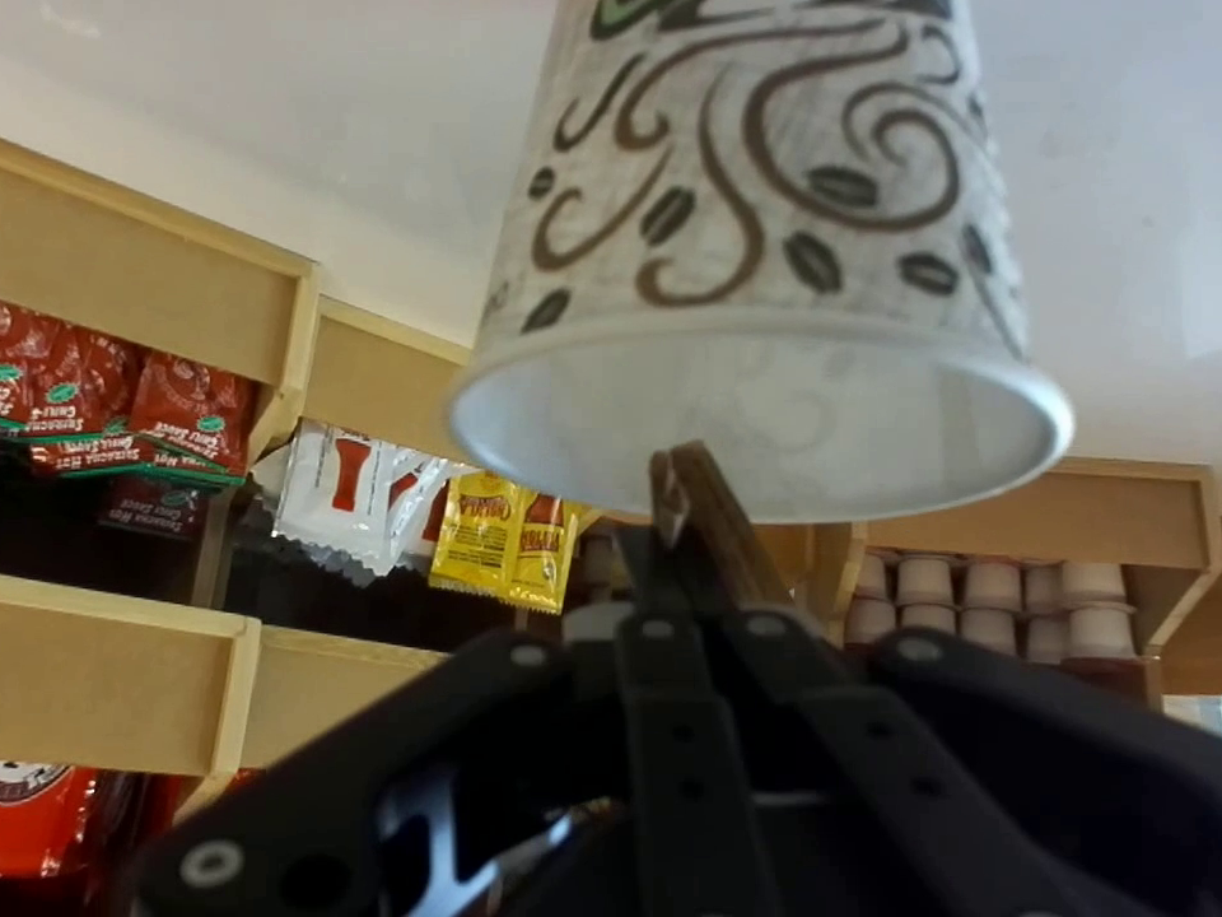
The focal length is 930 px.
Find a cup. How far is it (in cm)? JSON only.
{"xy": [756, 242], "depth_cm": 10.8}
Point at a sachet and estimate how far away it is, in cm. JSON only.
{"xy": [718, 517], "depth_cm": 15.5}
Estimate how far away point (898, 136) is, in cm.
11.7
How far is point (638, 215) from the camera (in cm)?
11.5
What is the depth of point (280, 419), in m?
0.336
